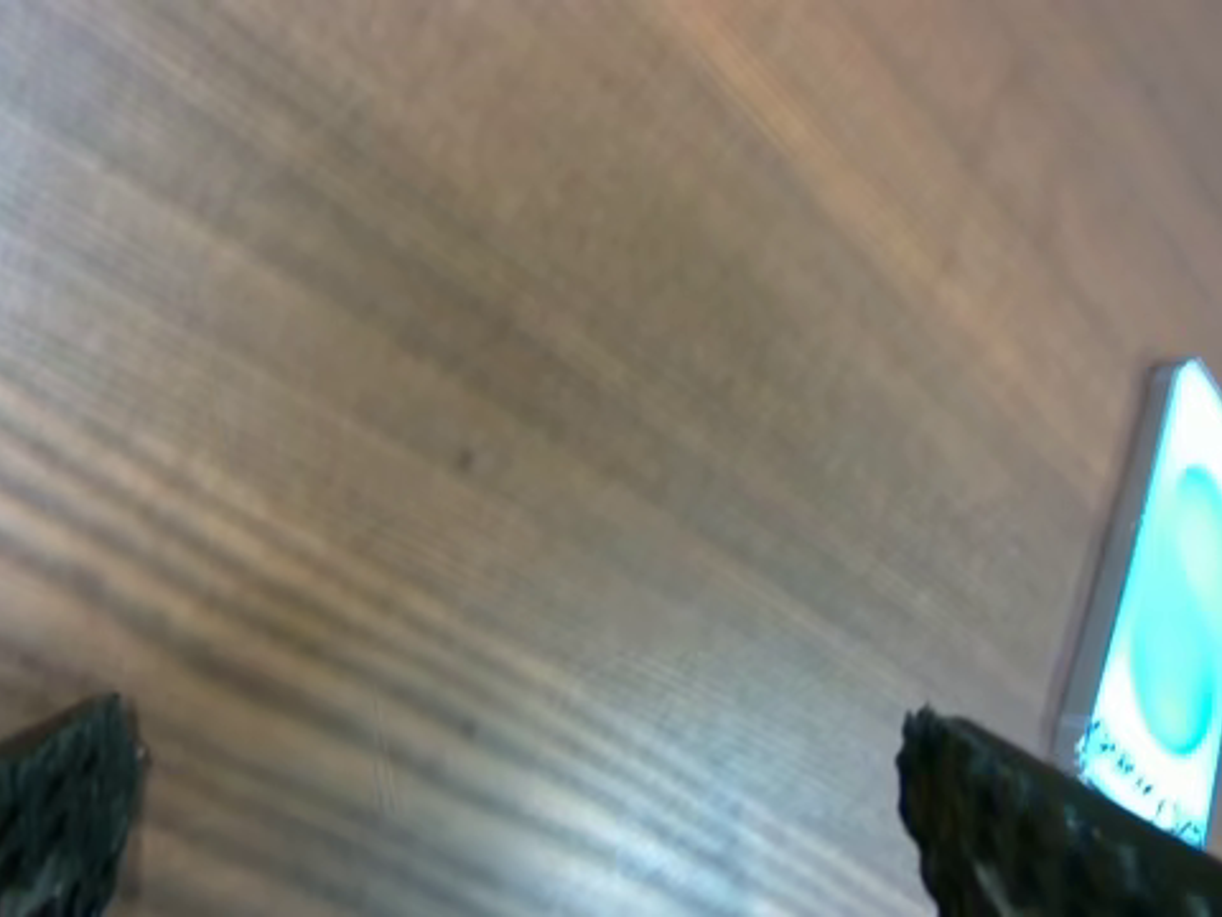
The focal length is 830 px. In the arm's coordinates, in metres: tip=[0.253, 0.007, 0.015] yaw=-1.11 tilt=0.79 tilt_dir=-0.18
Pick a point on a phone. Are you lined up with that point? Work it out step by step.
Phone: pixel (1136, 737)
Going straight down, the gripper lands at: (423, 717)
Offset right in the image ≈ 0.203 m
Offset up in the image ≈ -0.020 m
Image right, in the arm's axes = (cos(yaw), sin(yaw)) = (cos(-1.11), sin(-1.11)) = (0.445, -0.896)
Image up, in the arm's axes = (-sin(yaw), cos(yaw)) = (0.896, 0.445)
Move = offset right × image right + offset up × image up = 0.203 × (0.445, -0.896) + (-0.020) × (0.896, 0.445) = (0.072, -0.191) m
Goal = tip + move = (0.253, 0.007) + (0.072, -0.191) = (0.325, -0.184) m
Distance to move = √(0.072² + (-0.191)²) = 0.204 m
Lined up (within 0.02 m)? 0.204 ≥ 0.02, so no
